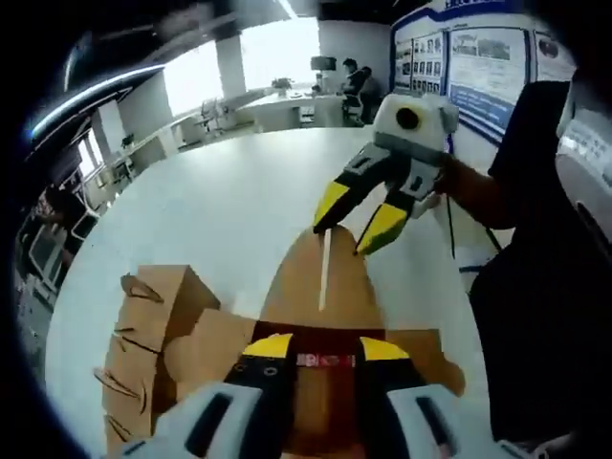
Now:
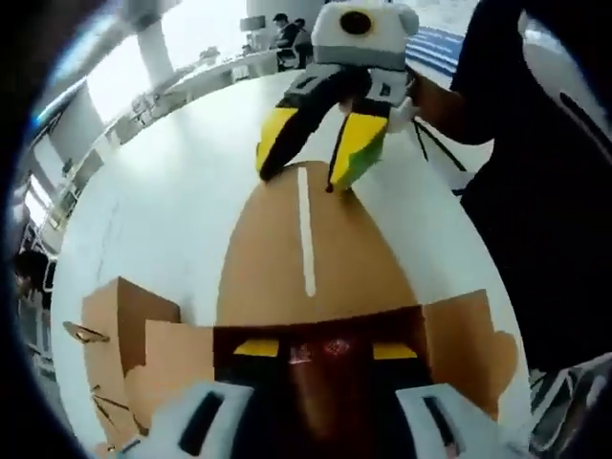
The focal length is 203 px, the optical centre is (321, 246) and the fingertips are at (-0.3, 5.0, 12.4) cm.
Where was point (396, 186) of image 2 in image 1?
[411, 258]
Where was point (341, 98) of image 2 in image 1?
[386, 179]
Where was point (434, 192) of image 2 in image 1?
[442, 269]
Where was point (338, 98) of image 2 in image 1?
[383, 178]
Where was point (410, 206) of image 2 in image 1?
[417, 276]
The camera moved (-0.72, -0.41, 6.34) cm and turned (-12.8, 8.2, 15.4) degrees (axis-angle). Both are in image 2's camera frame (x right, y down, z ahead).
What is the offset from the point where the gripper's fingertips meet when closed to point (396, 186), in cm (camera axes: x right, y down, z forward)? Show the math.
Match in image 1: (411, 258)
Lens distortion: too large to triangulate
Depth ≈ 22.6 cm
Right of the camera ≈ 9.1 cm
Down from the camera ≈ -7.3 cm
From the fingertips = (right, down, depth) - fingertips = (9.1, -7.3, 22.6) - (-0.3, 5.0, 12.4) = (9.4, -12.3, 10.2) cm
Is that point where the fingertips would close? no
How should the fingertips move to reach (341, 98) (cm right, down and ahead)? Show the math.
Match in image 1: (386, 179)
Lens distortion: too large to triangulate
Depth ≈ 14.0 cm
Right of the camera ≈ 1.8 cm
Down from the camera ≈ -12.9 cm
From the fingertips = (right, down, depth) - fingertips = (1.8, -12.9, 14.0) - (-0.3, 5.0, 12.4) = (2.1, -17.9, 1.6) cm
Is that point where the fingertips would close? no
